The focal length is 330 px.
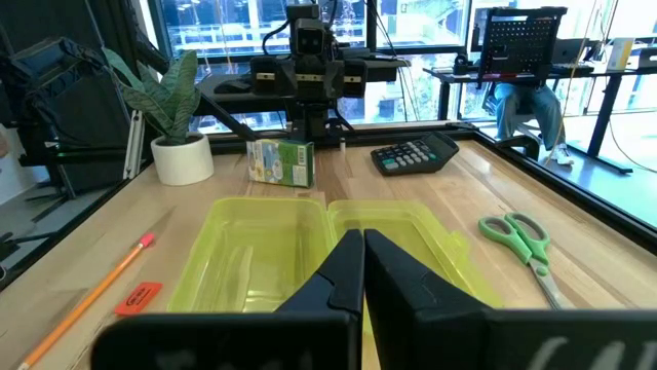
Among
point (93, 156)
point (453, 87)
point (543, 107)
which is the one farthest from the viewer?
point (453, 87)

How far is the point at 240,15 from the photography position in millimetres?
3109

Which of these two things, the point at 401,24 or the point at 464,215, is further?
the point at 401,24

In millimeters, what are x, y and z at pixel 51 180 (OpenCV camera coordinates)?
(-2336, -50, 2711)

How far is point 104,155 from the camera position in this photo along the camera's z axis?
736mm

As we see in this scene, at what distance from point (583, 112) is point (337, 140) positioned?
346.1 cm

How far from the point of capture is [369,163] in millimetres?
654

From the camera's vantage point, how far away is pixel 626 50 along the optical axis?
237.5 cm

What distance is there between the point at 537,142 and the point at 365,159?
0.342 metres

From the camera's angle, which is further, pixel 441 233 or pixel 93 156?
pixel 93 156

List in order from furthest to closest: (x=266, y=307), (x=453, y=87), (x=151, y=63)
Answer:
(x=453, y=87), (x=151, y=63), (x=266, y=307)

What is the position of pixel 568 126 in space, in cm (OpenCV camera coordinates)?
(231.8, -59.2, 327.9)

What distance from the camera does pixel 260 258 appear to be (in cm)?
38.9

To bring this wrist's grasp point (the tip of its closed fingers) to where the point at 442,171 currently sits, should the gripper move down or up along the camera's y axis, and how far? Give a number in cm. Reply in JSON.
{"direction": "up", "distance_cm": 4.7}

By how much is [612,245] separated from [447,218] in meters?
0.192

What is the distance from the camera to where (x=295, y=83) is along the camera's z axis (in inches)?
20.01

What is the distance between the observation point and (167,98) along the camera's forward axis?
0.558m

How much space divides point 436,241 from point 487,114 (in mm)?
3309

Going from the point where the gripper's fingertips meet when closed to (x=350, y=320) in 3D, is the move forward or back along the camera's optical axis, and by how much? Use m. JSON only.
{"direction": "back", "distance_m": 0.072}

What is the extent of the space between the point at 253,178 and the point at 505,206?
41.7cm

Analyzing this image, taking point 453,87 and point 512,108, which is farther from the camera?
point 453,87

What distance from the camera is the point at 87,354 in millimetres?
278

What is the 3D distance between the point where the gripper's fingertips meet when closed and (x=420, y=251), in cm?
30.9

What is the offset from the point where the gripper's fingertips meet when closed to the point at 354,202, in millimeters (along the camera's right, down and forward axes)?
(16, 4, 348)

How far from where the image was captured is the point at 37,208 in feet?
7.908

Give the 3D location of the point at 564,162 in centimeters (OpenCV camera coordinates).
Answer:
(204.6, -21.0, 294.8)

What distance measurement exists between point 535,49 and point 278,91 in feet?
7.445
